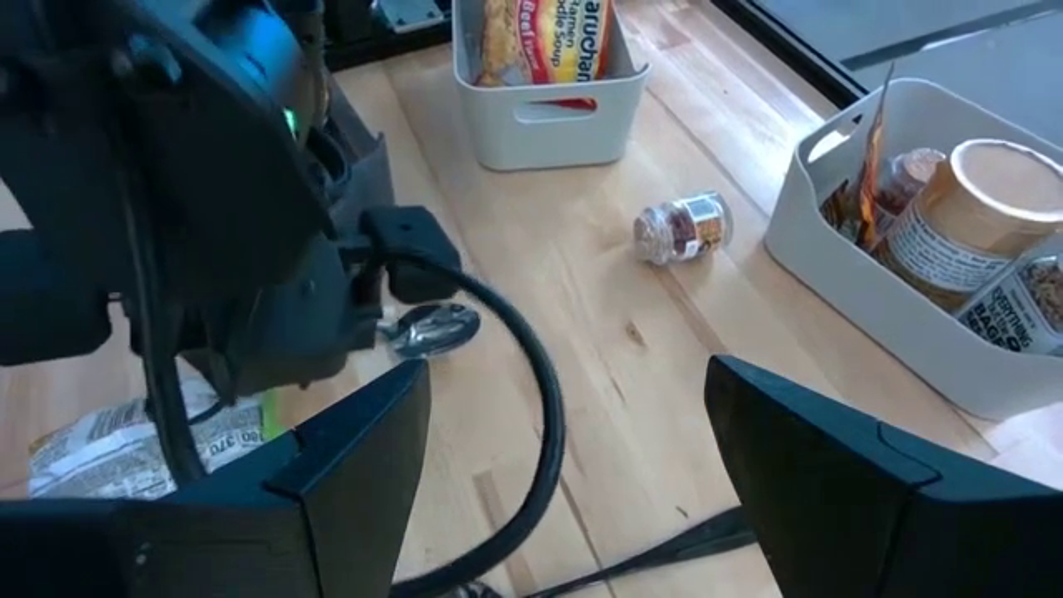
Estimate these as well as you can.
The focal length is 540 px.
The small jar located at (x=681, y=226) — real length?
6.2 cm
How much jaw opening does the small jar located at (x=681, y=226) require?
3.8 cm
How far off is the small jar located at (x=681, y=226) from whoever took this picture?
35.2 cm
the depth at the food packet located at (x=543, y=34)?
43.3 cm
